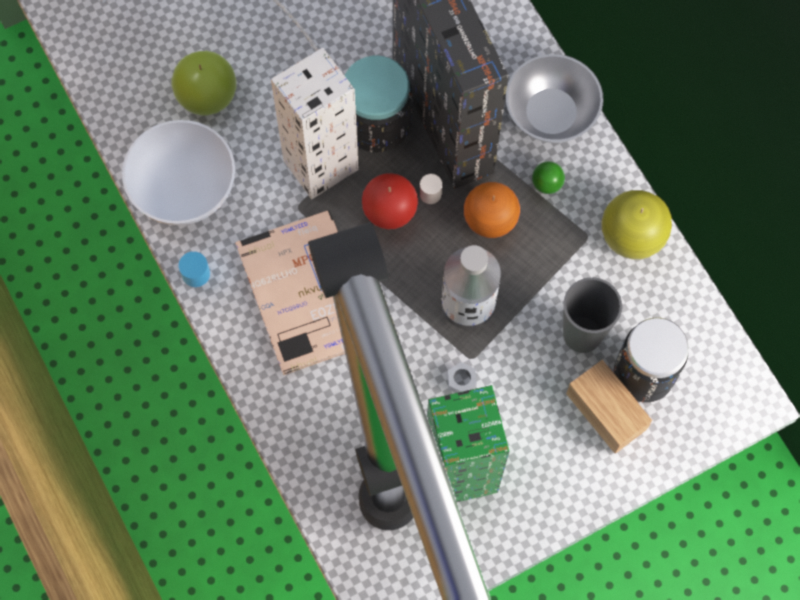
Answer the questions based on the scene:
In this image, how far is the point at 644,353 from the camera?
1787 mm

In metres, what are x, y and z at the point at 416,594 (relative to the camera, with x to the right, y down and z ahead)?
(0.018, 0.329, 1.806)

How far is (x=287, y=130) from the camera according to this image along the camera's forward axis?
6.083ft

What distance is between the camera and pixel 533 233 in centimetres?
195.0

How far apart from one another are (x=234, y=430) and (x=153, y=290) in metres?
0.29

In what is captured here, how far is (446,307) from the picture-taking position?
1.88m

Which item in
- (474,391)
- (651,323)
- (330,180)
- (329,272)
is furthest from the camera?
(330,180)

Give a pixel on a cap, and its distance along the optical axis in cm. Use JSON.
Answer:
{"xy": [430, 189], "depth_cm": 193.6}

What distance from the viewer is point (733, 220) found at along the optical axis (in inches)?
95.72

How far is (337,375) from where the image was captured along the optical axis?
1.89 meters

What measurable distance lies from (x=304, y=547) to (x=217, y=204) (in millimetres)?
887

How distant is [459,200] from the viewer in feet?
6.45

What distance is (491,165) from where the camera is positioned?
6.393ft

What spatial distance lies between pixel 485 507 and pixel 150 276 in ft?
3.65

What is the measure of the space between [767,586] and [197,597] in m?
0.92

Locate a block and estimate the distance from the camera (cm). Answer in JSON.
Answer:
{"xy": [608, 406], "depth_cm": 183.5}

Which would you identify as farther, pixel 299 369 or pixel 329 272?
pixel 299 369

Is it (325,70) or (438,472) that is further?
(325,70)

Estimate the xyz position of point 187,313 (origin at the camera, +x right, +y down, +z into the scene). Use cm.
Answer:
(-25.2, 1.6, 191.5)
